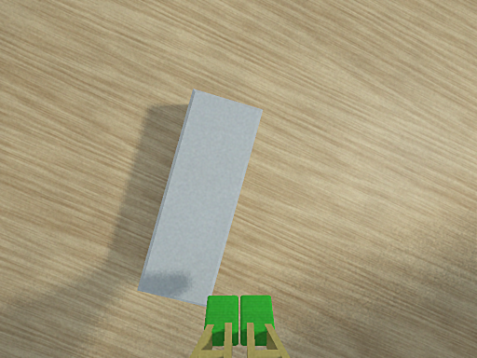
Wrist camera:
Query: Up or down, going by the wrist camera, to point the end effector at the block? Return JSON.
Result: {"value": "up"}
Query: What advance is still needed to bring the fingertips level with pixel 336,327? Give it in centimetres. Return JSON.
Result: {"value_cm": 5.7}
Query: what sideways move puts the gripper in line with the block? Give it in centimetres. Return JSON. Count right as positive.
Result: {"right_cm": -1.7}
